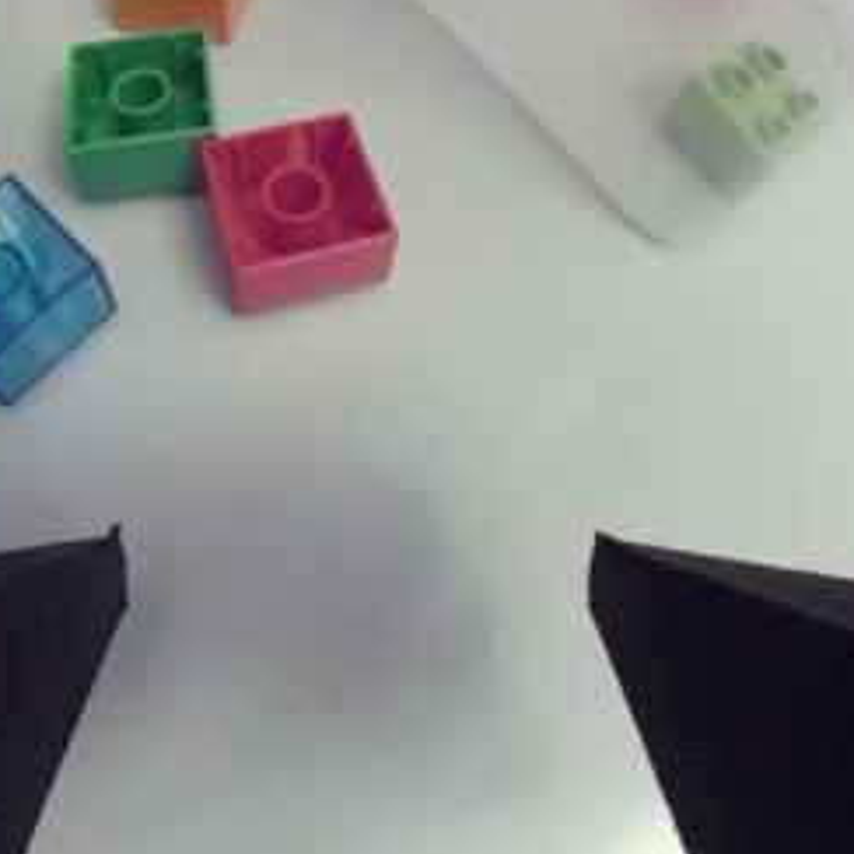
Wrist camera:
1. Name the side of the translucent blue brick located at (5,285) where the glossy plastic red brick located at (302,218) is, right or left.
right
2. If the glossy plastic red brick located at (302,218) and the translucent blue brick located at (5,285) exchange spots in this image, where does the glossy plastic red brick located at (302,218) sit relative to the translucent blue brick located at (5,285), left or right?
left
